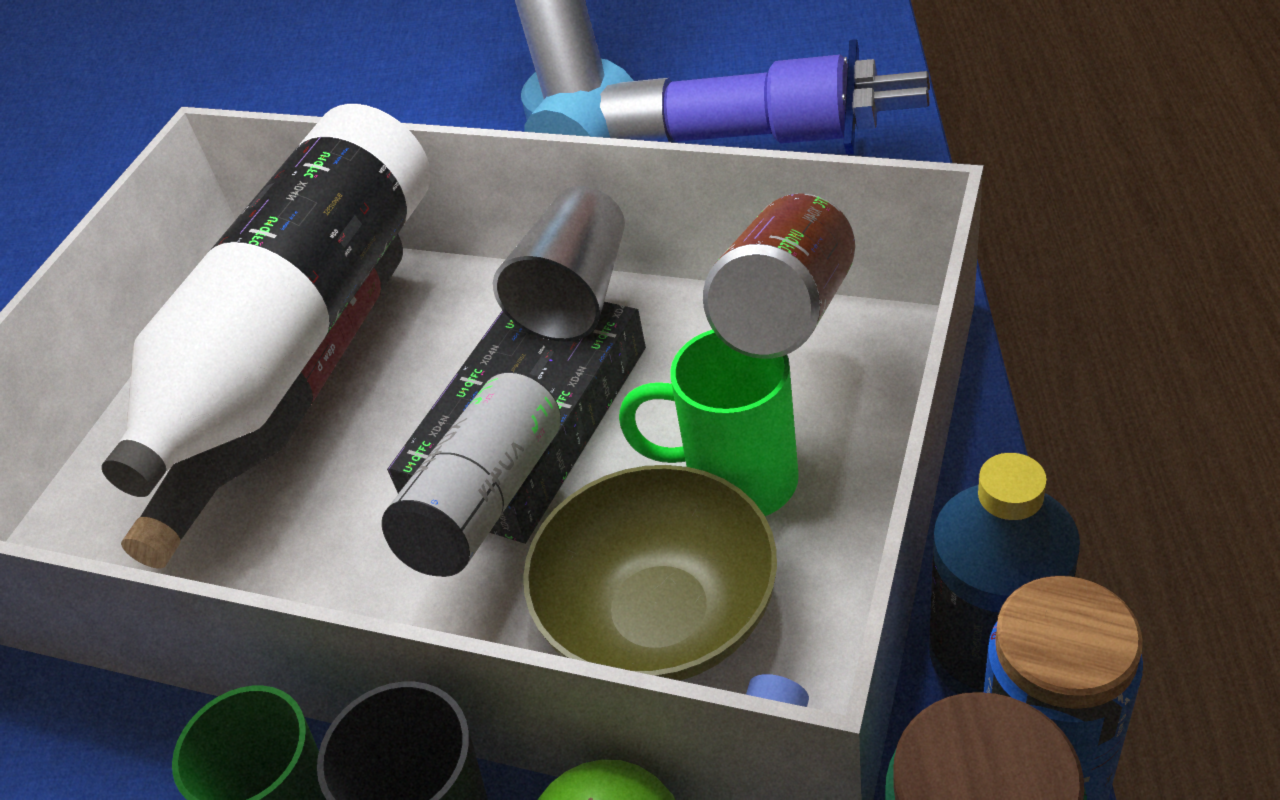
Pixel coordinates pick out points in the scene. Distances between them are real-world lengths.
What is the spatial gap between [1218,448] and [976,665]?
1.307 m

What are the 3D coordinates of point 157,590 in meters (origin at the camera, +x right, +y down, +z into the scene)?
(-0.253, 0.100, 0.674)

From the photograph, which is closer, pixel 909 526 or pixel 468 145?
pixel 909 526

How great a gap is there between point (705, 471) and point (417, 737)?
0.228 meters

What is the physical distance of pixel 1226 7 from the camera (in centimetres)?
250.9

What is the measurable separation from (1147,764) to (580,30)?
1098 mm

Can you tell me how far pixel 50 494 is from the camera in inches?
35.06

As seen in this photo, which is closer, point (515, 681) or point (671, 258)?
point (515, 681)

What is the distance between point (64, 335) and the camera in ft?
2.929

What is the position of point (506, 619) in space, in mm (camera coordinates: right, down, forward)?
(-79, 131, 766)

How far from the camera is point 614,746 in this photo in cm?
64.5

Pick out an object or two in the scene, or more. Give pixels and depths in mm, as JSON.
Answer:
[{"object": "bottle", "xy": [267, 293], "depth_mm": 765}]

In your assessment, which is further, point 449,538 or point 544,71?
point 544,71

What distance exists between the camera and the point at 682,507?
2.547ft

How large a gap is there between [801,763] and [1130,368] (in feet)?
4.913

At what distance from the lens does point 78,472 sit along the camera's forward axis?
90.1cm

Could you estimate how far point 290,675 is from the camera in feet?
2.312

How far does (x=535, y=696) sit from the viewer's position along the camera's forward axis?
0.630m
